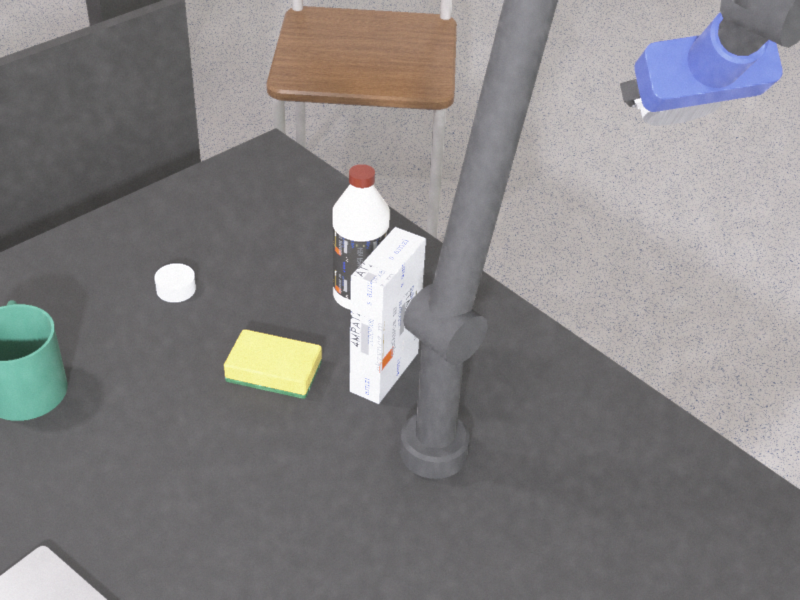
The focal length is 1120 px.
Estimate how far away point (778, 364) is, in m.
2.642
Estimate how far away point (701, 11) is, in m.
3.934
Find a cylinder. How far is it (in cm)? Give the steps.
Pixel: (175, 282)
Edge pixels: (156, 285), (194, 280)
Span in the image = sqrt((194 - 156)**2 + (285 - 280)**2) = 38 px
True span ~ 4.6 cm
Depth = focal length * true span / span in the image = 1120 * 4.6 / 38 = 135.6 cm
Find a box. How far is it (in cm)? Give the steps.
Pixel: (384, 314)
Edge pixels: (378, 403), (390, 233)
Span in the image = sqrt((390 - 378)**2 + (403 - 233)**2) = 170 px
True span ~ 19.6 cm
Depth = focal length * true span / span in the image = 1120 * 19.6 / 170 = 129.1 cm
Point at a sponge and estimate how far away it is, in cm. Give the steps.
Pixel: (273, 364)
Edge pixels: (230, 354), (316, 373)
Span in the image = sqrt((316 - 230)**2 + (373 - 354)**2) = 88 px
True span ~ 10.1 cm
Depth = focal length * true span / span in the image = 1120 * 10.1 / 88 = 128.5 cm
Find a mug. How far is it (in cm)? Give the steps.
Pixel: (33, 373)
Edge pixels: (33, 306), (33, 417)
Span in the image = 417 - 306 = 111 px
True span ~ 12.2 cm
Depth = focal length * true span / span in the image = 1120 * 12.2 / 111 = 123.1 cm
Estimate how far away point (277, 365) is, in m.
1.276
